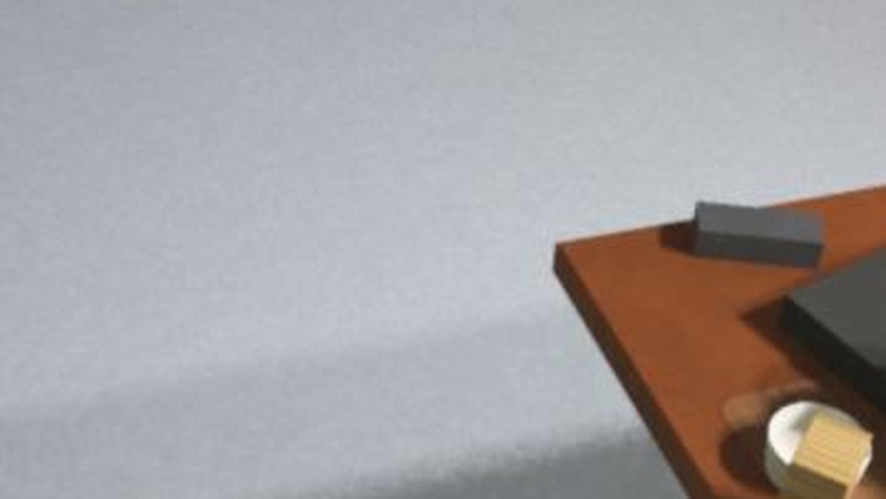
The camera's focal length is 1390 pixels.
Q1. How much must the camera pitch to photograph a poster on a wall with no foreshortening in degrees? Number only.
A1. 39

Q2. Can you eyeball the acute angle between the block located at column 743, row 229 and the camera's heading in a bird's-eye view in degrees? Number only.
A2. 86

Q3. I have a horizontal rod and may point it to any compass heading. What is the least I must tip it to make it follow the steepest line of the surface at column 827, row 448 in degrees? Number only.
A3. 0

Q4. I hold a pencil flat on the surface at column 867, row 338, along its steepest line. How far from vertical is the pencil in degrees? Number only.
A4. 89

